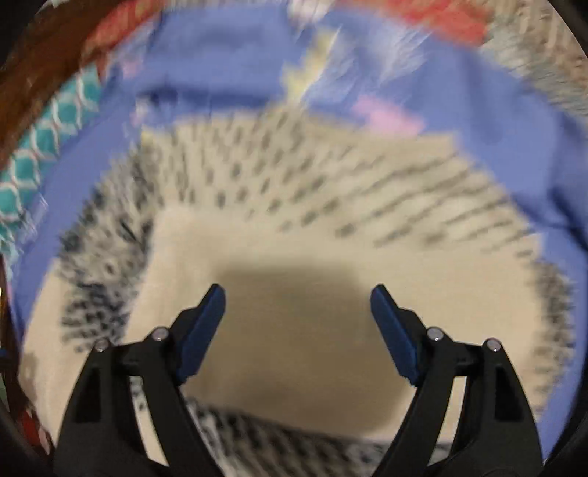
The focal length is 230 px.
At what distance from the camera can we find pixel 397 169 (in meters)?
0.180

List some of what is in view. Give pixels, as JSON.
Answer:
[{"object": "folded-over cream sleeve", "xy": [294, 293]}]

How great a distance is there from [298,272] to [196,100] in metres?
0.267

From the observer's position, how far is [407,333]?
74mm

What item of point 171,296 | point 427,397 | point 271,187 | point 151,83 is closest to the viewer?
point 427,397

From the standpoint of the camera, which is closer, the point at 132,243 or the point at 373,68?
the point at 132,243

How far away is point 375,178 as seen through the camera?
17.7cm

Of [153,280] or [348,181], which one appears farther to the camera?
[348,181]

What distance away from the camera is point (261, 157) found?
0.617 ft

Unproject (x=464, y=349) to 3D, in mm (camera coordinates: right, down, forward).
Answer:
(65, 45, 60)

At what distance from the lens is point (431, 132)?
0.182m

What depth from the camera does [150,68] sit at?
29.0 centimetres

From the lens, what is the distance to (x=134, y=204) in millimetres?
171

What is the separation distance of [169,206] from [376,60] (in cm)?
26.6

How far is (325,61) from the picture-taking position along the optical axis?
8.19 inches

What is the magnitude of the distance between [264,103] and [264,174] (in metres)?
0.112

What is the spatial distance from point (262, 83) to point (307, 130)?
10.1 centimetres

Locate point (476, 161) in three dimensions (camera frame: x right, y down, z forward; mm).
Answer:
(184, -73, 166)
